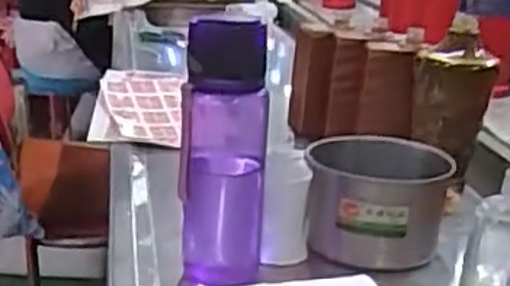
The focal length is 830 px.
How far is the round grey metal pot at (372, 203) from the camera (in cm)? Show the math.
Opposite edges: (306, 162), (455, 162)
Real span ≈ 14.5 cm
Apparent span = 455 - 306 = 149 px
Distance from the camera = focal length · real span / apparent span = 830 · 14.5 / 149 = 80.8 cm
